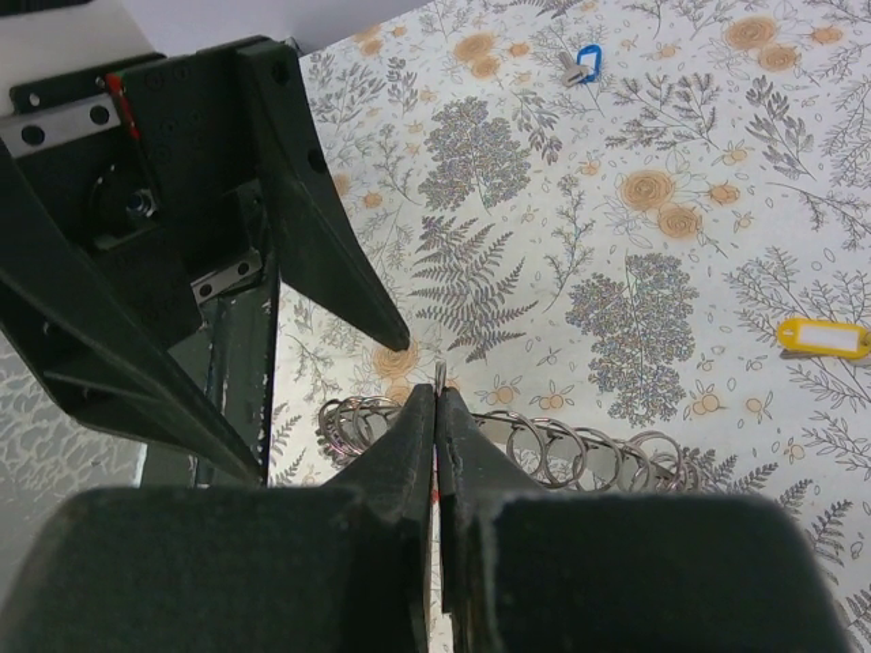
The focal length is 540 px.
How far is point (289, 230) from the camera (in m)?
0.218
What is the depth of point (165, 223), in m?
0.192
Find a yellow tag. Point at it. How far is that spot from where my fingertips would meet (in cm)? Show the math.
Where the fingertips would meet: pixel (437, 399), depth ≈ 14.9 cm
Yellow tag: pixel (814, 336), depth ≈ 32.4 cm
Forward = object depth - fingertip depth = 32.4 - 14.9 = 17.5 cm
Right of the fingertips ≈ 23.1 cm
Down from the fingertips ≈ -1.6 cm
Distance = sqrt(forward^2 + right^2 + down^2) = sqrt(17.5^2 + 23.1^2 + (-1.6)^2) = 29.0 cm
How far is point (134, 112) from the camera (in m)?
0.168
